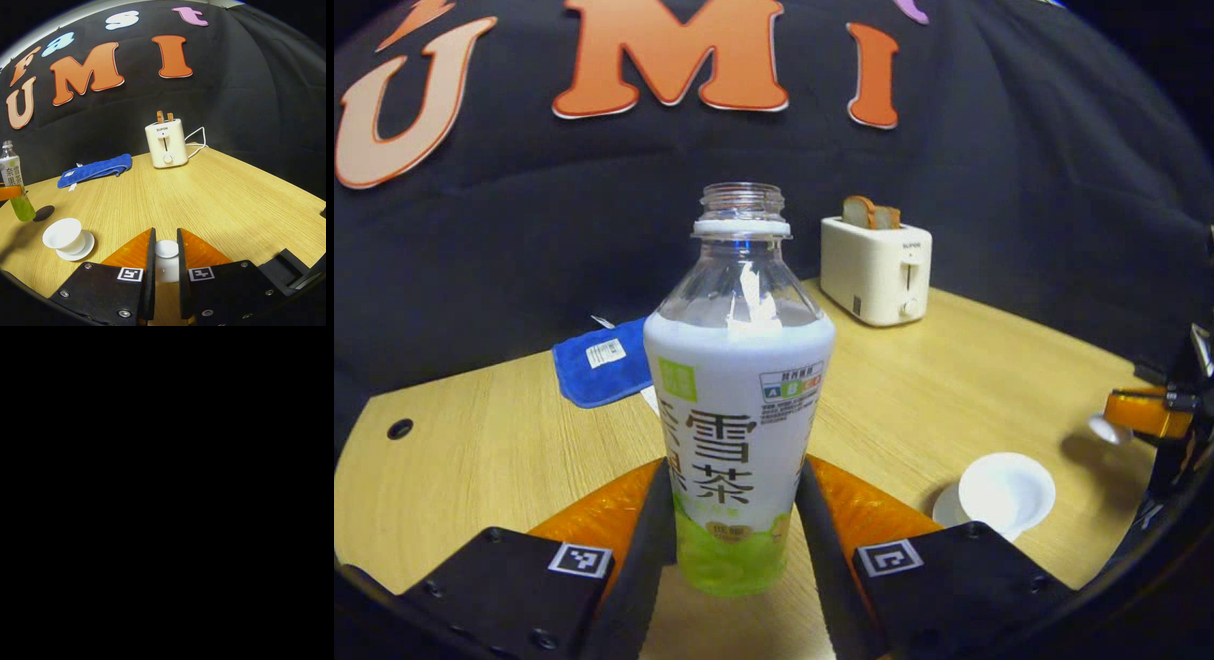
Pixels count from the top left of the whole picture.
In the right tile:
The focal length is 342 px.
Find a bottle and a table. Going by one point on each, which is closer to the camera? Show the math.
Bottle: at (738, 398), depth ≈ 8.6 cm
Table: at (473, 461), depth ≈ 28.1 cm
Comparison: 8.6 < 28.1
Answer: bottle
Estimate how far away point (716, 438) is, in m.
0.091
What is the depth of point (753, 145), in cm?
52.5
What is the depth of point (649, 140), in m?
0.428
